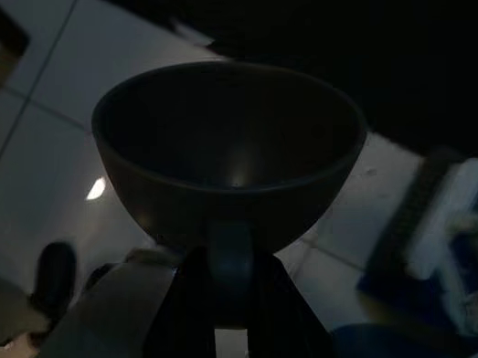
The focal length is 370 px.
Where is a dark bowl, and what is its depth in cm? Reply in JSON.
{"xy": [206, 142], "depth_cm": 18.1}
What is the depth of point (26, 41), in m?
0.654
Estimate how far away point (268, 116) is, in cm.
16.9
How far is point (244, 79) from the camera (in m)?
0.167
